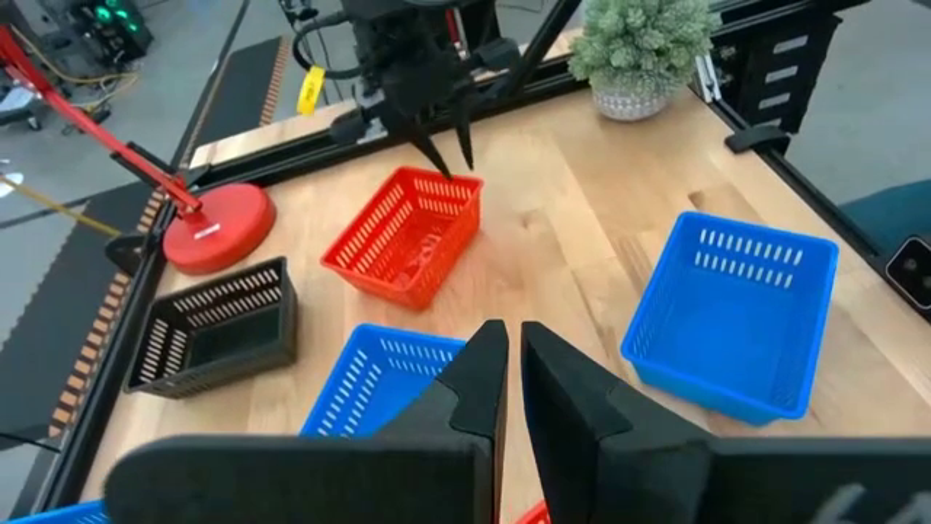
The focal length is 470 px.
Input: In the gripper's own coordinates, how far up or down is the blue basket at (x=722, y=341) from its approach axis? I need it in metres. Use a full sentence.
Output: The gripper's vertical error to the blue basket at (x=722, y=341), expressed in its own frame, is 0.128 metres down.
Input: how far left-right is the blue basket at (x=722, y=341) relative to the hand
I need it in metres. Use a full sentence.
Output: The TCP must translate sideways to align with the blue basket at (x=722, y=341), by 0.191 metres to the right.
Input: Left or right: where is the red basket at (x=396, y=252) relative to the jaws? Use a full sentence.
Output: To reach the red basket at (x=396, y=252), the hand has to go left.
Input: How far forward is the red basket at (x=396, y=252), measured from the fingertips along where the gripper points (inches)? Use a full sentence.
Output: Measured along the approach axis, the fingertips are short of the red basket at (x=396, y=252) by 16.0 inches.
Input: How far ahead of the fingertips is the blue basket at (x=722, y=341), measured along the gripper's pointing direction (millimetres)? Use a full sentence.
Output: The forward offset of the blue basket at (x=722, y=341) from the gripper's fingertips along the approach axis is 235 millimetres.
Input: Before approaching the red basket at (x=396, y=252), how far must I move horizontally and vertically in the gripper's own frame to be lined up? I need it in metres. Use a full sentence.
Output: To line the gripper up with the red basket at (x=396, y=252) in its own frame, it should move 0.094 metres to the left and 0.110 metres down.
